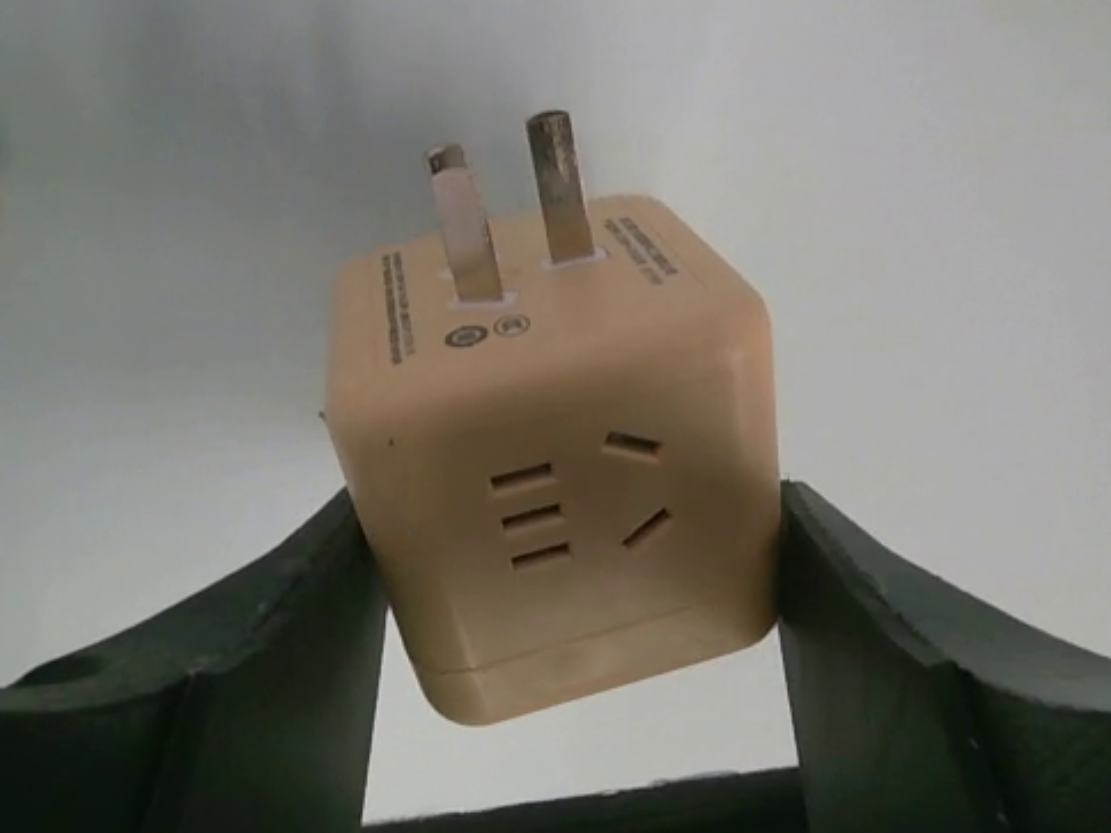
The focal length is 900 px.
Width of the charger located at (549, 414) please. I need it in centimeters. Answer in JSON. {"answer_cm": 5.6}
